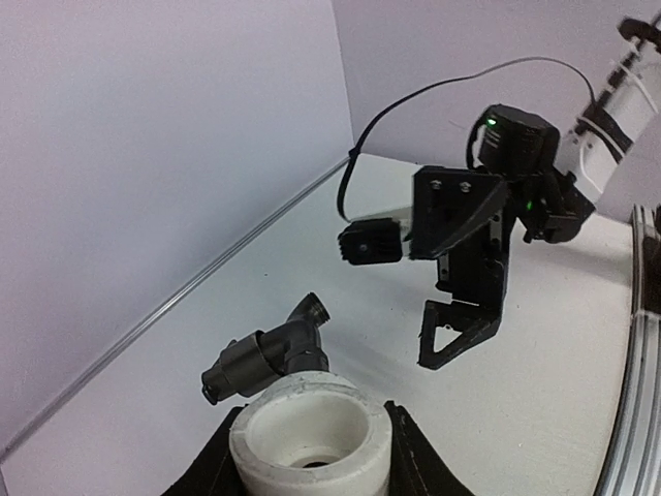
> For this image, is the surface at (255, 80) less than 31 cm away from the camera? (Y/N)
N
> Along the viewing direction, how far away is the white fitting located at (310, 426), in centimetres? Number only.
7.4
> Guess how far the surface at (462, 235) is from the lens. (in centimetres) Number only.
19.3
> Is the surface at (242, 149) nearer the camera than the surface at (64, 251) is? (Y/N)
N
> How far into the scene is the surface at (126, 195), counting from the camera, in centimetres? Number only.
52.3
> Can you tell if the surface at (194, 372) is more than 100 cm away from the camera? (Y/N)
N
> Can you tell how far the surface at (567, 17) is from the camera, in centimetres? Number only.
43.9
